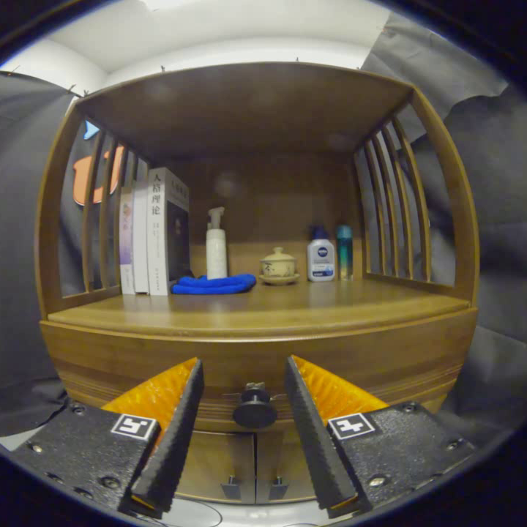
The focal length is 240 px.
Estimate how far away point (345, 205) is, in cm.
57.2
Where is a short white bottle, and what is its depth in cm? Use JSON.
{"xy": [320, 255], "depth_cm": 52.7}
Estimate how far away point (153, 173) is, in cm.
39.1
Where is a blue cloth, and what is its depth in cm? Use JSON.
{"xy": [233, 284], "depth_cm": 43.3}
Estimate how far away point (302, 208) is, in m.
0.576
